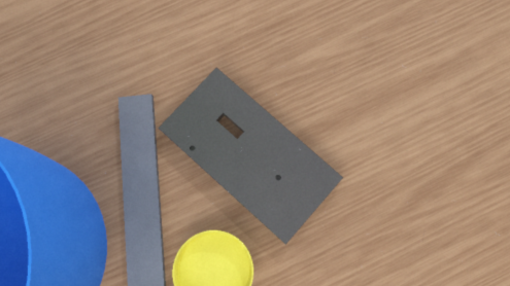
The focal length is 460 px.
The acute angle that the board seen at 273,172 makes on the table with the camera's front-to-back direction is 46 deg.
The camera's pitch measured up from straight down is 9 deg.
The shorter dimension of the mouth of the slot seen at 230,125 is 1.0 cm.
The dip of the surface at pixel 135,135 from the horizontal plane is 0 deg.
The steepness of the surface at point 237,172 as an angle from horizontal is 0 deg.
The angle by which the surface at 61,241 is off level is 89 deg.
